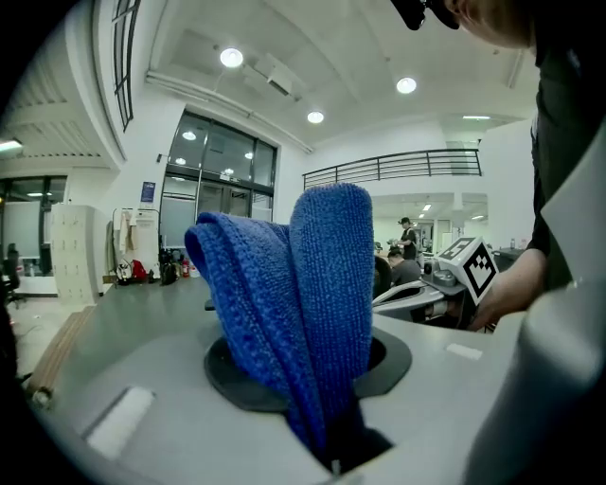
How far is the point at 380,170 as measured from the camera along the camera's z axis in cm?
375.4

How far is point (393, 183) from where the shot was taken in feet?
11.679

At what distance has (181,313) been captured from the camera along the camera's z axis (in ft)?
4.679

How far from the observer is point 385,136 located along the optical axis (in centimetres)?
353.7

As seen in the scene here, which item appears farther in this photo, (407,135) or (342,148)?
(342,148)

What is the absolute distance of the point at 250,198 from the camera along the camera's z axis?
13.916ft

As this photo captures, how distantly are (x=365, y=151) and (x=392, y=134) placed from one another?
1.011m

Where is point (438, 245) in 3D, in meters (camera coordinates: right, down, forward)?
(6.928, 0.397, 5.856)

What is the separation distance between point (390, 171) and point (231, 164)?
466.8cm

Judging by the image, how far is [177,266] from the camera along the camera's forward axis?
98.71 inches

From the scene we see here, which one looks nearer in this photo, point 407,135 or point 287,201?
point 407,135

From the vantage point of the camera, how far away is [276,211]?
478.7 centimetres

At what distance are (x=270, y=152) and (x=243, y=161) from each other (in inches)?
47.98

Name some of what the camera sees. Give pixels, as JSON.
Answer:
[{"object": "folded blue cloth", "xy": [303, 304]}]

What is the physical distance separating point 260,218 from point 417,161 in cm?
503.0

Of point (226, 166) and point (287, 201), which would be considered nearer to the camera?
point (226, 166)

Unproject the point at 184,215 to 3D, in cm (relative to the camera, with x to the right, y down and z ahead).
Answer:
(-297.4, -55.7, 286.4)

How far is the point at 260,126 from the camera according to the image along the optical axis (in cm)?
383.1
